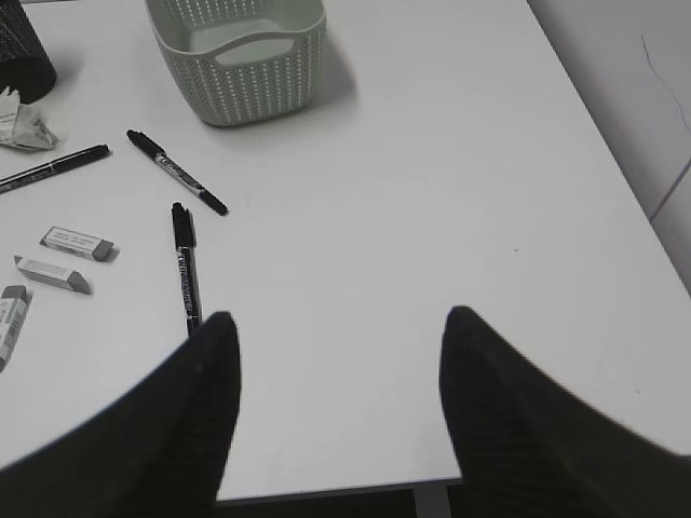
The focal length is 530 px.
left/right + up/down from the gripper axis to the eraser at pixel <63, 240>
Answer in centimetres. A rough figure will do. 22 centimeters left, 10 centimeters down
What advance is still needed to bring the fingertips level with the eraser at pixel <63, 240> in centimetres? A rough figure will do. 29 centimeters
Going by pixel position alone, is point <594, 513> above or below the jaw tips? below
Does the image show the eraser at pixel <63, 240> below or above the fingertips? above
